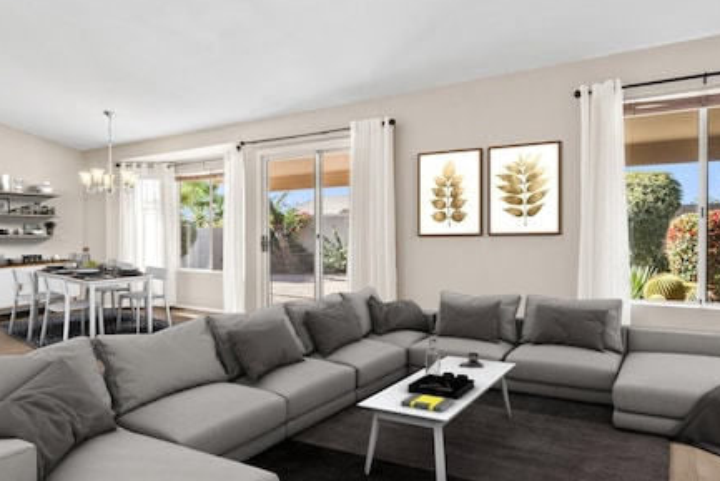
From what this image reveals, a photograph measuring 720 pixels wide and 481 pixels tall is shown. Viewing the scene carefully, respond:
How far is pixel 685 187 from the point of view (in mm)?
4370

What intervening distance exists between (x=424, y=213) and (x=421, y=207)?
8 cm

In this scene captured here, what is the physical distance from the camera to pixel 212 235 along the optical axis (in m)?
8.45

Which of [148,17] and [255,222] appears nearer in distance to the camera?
[148,17]

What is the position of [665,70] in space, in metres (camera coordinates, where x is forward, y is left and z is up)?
(4.29, -2.56, 1.42)

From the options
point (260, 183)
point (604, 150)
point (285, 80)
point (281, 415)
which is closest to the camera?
point (281, 415)

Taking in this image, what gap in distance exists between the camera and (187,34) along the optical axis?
4.75 meters

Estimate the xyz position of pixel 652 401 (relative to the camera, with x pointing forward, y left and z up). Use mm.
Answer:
(3124, -1775, -977)

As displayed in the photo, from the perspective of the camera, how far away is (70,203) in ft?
30.1

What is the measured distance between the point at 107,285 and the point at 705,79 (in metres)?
6.20

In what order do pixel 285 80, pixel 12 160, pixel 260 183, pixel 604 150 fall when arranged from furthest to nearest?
pixel 12 160 → pixel 260 183 → pixel 285 80 → pixel 604 150

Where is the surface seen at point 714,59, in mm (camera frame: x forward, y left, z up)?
(4104, -2841, 1455)

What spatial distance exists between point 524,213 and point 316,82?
2.58 m

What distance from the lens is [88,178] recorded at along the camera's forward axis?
633 centimetres

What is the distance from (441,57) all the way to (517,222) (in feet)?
5.69

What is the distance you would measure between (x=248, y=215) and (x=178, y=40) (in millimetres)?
2757

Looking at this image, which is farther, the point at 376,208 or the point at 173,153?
the point at 173,153

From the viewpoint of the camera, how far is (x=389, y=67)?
5105mm

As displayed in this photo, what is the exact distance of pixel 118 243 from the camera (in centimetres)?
879

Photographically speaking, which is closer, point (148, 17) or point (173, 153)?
point (148, 17)

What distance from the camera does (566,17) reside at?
13.1 ft

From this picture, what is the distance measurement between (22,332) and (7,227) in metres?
2.50

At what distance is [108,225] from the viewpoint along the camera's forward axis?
9.01 meters
